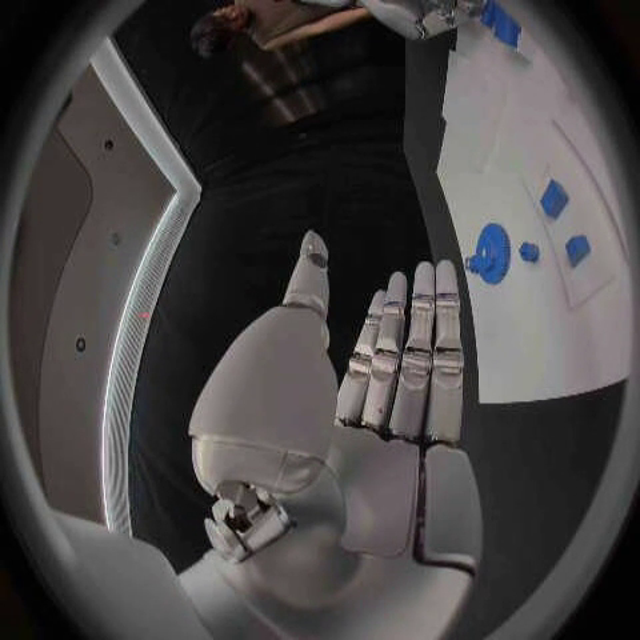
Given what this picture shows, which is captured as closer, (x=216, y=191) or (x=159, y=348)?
(x=159, y=348)

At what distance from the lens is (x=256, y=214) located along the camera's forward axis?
1.035 m

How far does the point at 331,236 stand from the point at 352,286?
232mm

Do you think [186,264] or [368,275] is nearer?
[368,275]

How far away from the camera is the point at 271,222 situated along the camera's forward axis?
945 mm

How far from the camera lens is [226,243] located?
3.481 feet

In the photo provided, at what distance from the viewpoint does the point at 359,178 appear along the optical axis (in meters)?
0.822

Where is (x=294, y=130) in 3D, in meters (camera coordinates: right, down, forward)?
(-0.197, -1.126, 1.033)

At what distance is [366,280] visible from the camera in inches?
25.25

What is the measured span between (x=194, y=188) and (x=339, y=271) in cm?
206.9

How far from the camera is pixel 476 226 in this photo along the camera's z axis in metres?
0.161

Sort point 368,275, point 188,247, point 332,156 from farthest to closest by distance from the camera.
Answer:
point 188,247
point 332,156
point 368,275

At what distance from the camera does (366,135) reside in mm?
909

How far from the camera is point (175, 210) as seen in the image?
1.415 meters

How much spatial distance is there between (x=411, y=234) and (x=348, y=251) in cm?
26.1

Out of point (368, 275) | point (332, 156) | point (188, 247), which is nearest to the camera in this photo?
point (368, 275)

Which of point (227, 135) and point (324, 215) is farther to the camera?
point (227, 135)

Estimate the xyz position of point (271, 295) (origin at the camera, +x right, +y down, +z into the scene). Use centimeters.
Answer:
(-21.9, -9.4, 77.7)

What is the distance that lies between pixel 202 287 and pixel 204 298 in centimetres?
9.7

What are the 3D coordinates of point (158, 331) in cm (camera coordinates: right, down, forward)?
(-130.9, 6.0, 110.6)

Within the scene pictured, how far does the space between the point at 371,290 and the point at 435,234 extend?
0.354 m

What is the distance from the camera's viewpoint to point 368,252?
0.672m

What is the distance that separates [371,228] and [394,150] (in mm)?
543
